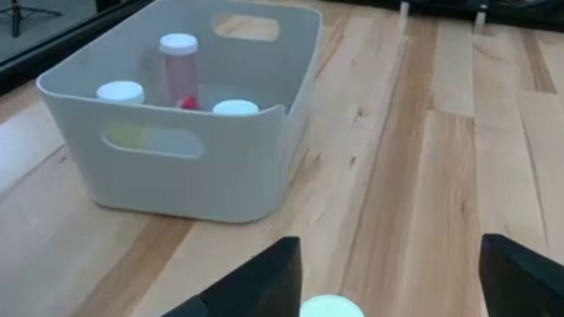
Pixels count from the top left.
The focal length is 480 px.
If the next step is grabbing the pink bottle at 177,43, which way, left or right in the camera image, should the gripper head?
left

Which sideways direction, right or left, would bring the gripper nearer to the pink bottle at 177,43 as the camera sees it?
left

